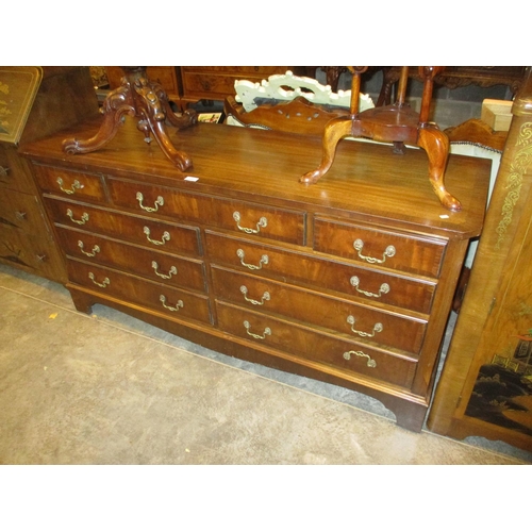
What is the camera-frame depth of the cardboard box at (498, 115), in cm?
183.4
